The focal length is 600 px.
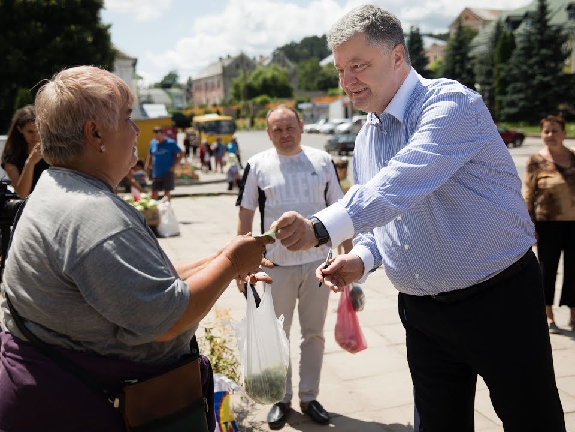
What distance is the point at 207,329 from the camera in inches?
169

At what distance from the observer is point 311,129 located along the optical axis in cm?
6529

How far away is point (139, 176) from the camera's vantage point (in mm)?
18537

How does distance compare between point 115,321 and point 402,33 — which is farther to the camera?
point 402,33

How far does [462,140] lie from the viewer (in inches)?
90.5

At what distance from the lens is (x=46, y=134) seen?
1902 mm

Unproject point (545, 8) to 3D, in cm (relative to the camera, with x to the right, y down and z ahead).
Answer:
(1900, -1525, 4404)

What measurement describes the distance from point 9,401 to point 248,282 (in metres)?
1.13

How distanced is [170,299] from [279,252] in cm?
246

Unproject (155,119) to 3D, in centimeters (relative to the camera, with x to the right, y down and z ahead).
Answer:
(-615, -450, 2797)

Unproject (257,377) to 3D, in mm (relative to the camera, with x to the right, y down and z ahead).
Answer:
(-139, 742, 2767)

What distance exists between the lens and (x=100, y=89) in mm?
1880

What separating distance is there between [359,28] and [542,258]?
4433mm

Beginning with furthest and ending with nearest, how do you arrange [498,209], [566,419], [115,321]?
1. [566,419]
2. [498,209]
3. [115,321]

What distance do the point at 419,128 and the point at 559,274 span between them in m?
6.44

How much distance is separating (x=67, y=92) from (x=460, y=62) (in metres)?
61.7

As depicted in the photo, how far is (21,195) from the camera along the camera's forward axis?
450cm

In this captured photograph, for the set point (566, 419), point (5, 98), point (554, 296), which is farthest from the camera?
point (5, 98)

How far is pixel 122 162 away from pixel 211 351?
2486 millimetres

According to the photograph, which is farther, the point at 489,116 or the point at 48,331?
the point at 489,116

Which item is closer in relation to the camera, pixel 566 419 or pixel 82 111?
pixel 82 111

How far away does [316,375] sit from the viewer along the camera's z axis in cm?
428

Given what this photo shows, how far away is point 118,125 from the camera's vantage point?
1.94 m
